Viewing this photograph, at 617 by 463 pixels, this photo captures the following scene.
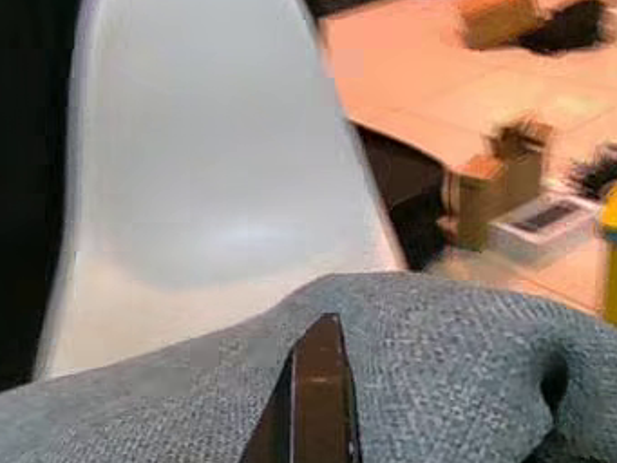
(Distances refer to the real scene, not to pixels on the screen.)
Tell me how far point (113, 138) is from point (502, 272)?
948 mm

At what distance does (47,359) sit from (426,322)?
2.431 feet

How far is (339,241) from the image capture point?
2.931 feet

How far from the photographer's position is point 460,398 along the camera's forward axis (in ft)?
0.258

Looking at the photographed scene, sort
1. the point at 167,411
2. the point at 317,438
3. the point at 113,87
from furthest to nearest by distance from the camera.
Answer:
the point at 113,87, the point at 167,411, the point at 317,438

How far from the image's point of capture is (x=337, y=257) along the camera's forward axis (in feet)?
2.892

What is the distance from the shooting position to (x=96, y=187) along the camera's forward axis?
0.876 m

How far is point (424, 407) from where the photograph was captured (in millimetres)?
78

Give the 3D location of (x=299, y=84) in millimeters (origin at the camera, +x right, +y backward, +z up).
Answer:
(-11, -891, 177)

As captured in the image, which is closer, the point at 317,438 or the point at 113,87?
the point at 317,438

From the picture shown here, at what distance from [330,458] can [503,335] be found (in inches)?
1.01

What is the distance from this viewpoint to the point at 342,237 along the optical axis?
2.932ft

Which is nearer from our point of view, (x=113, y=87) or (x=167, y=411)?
(x=167, y=411)

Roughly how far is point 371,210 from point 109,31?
0.371 meters

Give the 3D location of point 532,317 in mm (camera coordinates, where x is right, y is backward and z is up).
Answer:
(27, -89, -10)

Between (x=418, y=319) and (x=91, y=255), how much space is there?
82.4 cm

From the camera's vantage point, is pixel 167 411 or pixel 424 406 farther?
pixel 167 411

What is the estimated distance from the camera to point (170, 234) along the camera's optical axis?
910 mm

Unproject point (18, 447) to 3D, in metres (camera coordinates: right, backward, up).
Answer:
(-0.047, -0.120, -0.035)

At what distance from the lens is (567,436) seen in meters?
0.093

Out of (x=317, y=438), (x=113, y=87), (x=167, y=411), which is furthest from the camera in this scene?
(x=113, y=87)

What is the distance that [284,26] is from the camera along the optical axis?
2.895 ft

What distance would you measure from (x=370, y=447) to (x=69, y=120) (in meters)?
0.894
